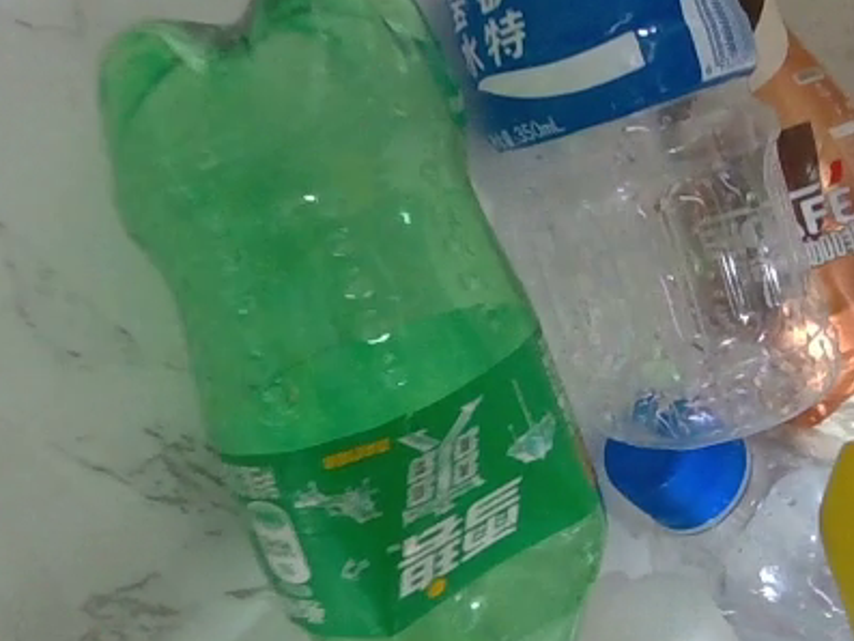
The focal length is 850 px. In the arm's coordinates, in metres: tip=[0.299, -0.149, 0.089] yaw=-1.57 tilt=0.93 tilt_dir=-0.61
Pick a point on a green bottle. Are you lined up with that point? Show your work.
Green bottle: pixel (390, 431)
Spot straight below the gripper: (240, 455)
Offset right in the image ≈ 0.015 m
Offset up in the image ≈ 0.004 m
Image right, in the arm's axes = (cos(yaw), sin(yaw)) = (cos(-1.57), sin(-1.57)) = (0.001, -1.000)
Image up, in the arm's axes = (-sin(yaw), cos(yaw)) = (1.000, 0.001)
Move = offset right × image right + offset up × image up = 0.015 × (0.001, -1.000) + 0.004 × (1.000, 0.001) = (0.004, -0.015) m
New position = tip + move = (0.299, -0.149) + (0.004, -0.015) = (0.303, -0.164) m
Distance to move = √(0.004² + (-0.015)²) = 0.016 m
Lined up (within 0.02 m)? 0.016 < 0.02, so yes
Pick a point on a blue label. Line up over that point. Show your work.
Blue label: pixel (596, 11)
Spot straight below the gripper: (240, 455)
Offset right in the image ≈ 0.066 m
Offset up in the image ≈ 0.085 m
Image right, in the arm's axes = (cos(yaw), sin(yaw)) = (cos(-1.57), sin(-1.57)) = (0.001, -1.000)
Image up, in the arm's axes = (-sin(yaw), cos(yaw)) = (1.000, 0.001)
Move = offset right × image right + offset up × image up = 0.066 × (0.001, -1.000) + 0.085 × (1.000, 0.001) = (0.085, -0.066) m
New position = tip + move = (0.299, -0.149) + (0.085, -0.066) = (0.384, -0.215) m
Distance to move = √(0.085² + (-0.066)²) = 0.108 m
Lined up before the move (within 0.02 m)? 0.108 ≥ 0.02, so no
